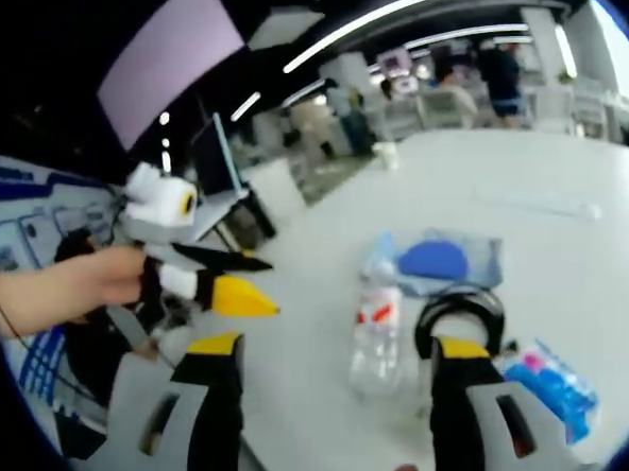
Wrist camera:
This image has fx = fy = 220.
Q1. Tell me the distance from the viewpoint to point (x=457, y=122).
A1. 178.3 centimeters

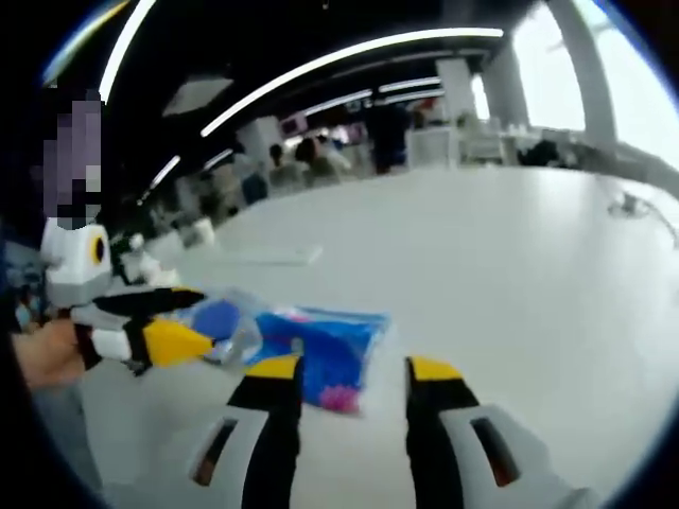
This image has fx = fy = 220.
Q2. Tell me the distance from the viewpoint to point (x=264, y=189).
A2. 340.4 centimeters

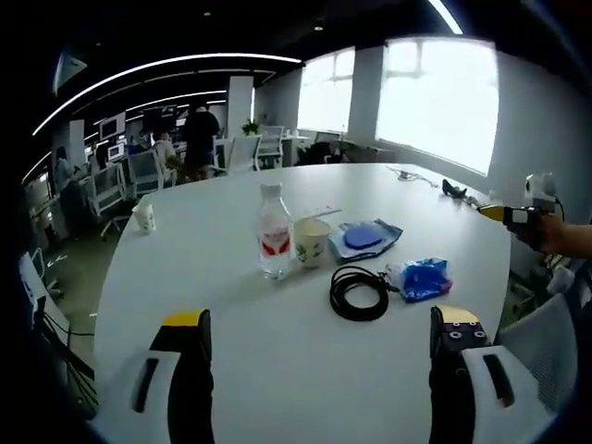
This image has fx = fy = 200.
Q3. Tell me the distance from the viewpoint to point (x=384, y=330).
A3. 26.6 centimeters

